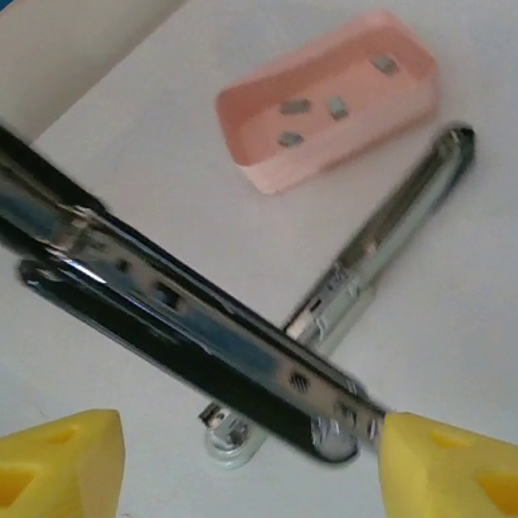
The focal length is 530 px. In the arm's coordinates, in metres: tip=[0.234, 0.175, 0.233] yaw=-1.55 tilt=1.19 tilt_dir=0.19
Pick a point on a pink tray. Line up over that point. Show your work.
Pink tray: pixel (274, 166)
Where the gripper would land: below the picture
Offset right in the picture ≈ -0.056 m
Offset up in the picture ≈ 0.288 m
Picture right, in the arm's axes = (cos(yaw), sin(yaw)) = (cos(-1.55), sin(-1.55)) = (0.021, -1.000)
Picture up, in the arm's axes = (-sin(yaw), cos(yaw)) = (1.000, 0.021)
Move = offset right × picture right + offset up × picture up = -0.056 × (0.021, -1.000) + 0.288 × (1.000, 0.021) = (0.287, 0.062) m
Target = tip + move = (0.234, 0.175) + (0.287, 0.062) = (0.521, 0.237) m
Length of the move = √(0.287² + 0.062²) = 0.294 m
Already lined up (within 0.02 m)? 0.294 ≥ 0.02, so no
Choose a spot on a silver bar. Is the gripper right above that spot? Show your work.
Silver bar: pixel (387, 242)
Where the gripper would land: below the picture
Offset right in the picture ≈ 0.018 m
Offset up in the picture ≈ 0.194 m
Picture right, in the arm's axes = (cos(yaw), sin(yaw)) = (cos(-1.55), sin(-1.55)) = (0.021, -1.000)
Picture up, in the arm's axes = (-sin(yaw), cos(yaw)) = (1.000, 0.021)
Move = offset right × picture right + offset up × picture up = 0.018 × (0.021, -1.000) + 0.194 × (1.000, 0.021) = (0.194, -0.014) m
Target = tip + move = (0.234, 0.175) + (0.194, -0.014) = (0.428, 0.161) m
Length of the move = √(0.194² + (-0.014)²) = 0.195 m
Lined up (within 0.02 m)? 0.195 ≥ 0.02, so no
